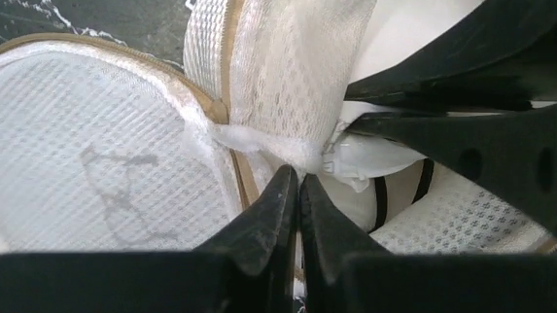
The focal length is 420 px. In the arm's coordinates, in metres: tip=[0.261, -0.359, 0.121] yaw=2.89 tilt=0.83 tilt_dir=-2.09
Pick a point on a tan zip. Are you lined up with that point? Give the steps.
Tan zip: pixel (247, 188)
Going straight down, the gripper lands at: (254, 137)
Error right in the picture ≈ -0.017 m
Error up in the picture ≈ -0.006 m
Picture right, in the arm's axes = (cos(yaw), sin(yaw)) = (cos(2.89), sin(2.89)) = (-0.969, 0.249)
Picture up, in the arm's axes = (-sin(yaw), cos(yaw)) = (-0.249, -0.969)
Move = error right × picture right + error up × picture up = -0.017 × (-0.969, 0.249) + (-0.006) × (-0.249, -0.969) = (0.018, 0.002) m
Goal = tip + move = (0.261, -0.359) + (0.018, 0.002) = (0.279, -0.357) m
Length of the move = √(0.018² + 0.002²) = 0.018 m
Lined up (within 0.02 m)? 0.018 < 0.02, so yes
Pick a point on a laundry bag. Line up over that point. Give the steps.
Laundry bag: pixel (116, 152)
Going straight down, the gripper lands at: (254, 137)
Error right in the picture ≈ -0.069 m
Error up in the picture ≈ 0.001 m
Picture right, in the arm's axes = (cos(yaw), sin(yaw)) = (cos(2.89), sin(2.89)) = (-0.969, 0.249)
Picture up, in the arm's axes = (-sin(yaw), cos(yaw)) = (-0.249, -0.969)
Move = error right × picture right + error up × picture up = -0.069 × (-0.969, 0.249) + 0.001 × (-0.249, -0.969) = (0.067, -0.018) m
Goal = tip + move = (0.261, -0.359) + (0.067, -0.018) = (0.328, -0.377) m
Length of the move = √(0.067² + (-0.018)²) = 0.069 m
Already lined up (within 0.02 m)? 0.069 ≥ 0.02, so no
